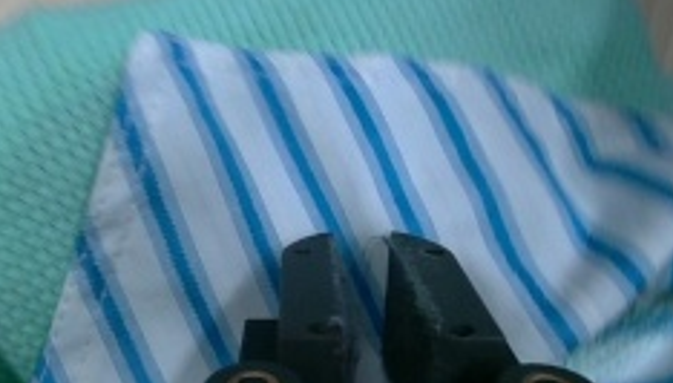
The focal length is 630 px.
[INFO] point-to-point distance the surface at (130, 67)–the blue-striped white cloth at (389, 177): 4.9 cm.
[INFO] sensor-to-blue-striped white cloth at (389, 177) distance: 11.4 cm.
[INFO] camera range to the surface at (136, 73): 10.8 cm.
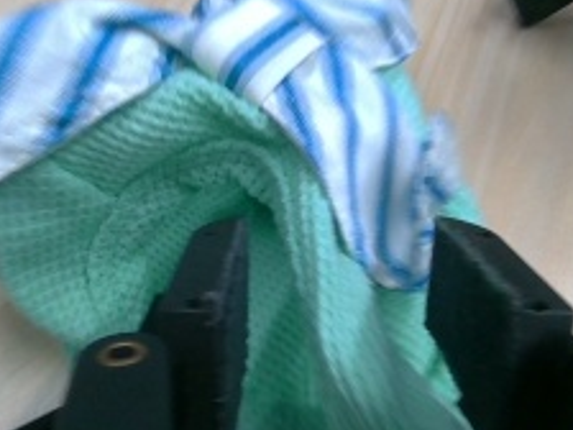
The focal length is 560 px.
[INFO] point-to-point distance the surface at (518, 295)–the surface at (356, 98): 5.1 cm.
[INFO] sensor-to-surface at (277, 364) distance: 11.5 cm.
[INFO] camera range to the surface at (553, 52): 22.8 cm.
